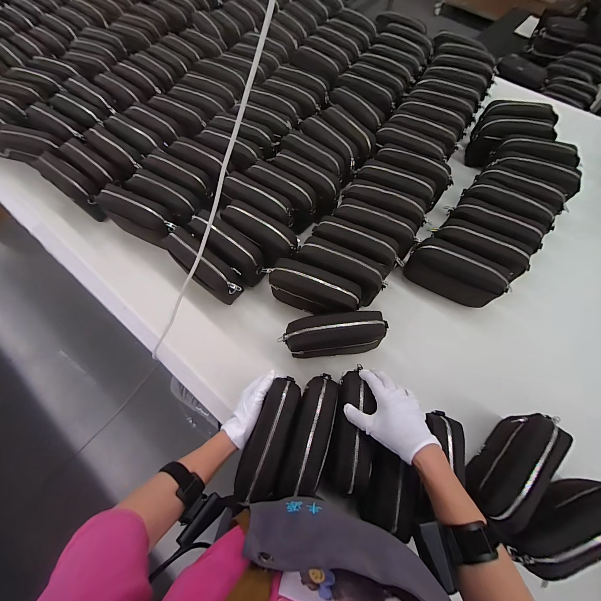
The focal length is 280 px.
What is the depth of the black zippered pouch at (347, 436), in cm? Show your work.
Edge pixels: (357, 369), (337, 493)
True span ≈ 21.1 cm
Span in the image = √((357 - 337)² + (493 - 369)²) = 126 px
Depth = focal length · true span / span in the image = 280 · 21.1 / 126 = 46.9 cm
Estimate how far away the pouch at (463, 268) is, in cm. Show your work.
Edge pixels: (411, 253), (502, 295)
True span ≈ 23.2 cm
Span in the image = √((502 - 411)² + (295 - 253)²) = 100 px
Depth = focal length · true span / span in the image = 280 · 23.2 / 100 = 65.0 cm
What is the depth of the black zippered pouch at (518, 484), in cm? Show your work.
Edge pixels: (554, 418), (491, 525)
True span ≈ 21.3 cm
Span in the image = √((554 - 491)² + (525 - 418)²) = 124 px
Depth = focal length · true span / span in the image = 280 · 21.3 / 124 = 48.1 cm
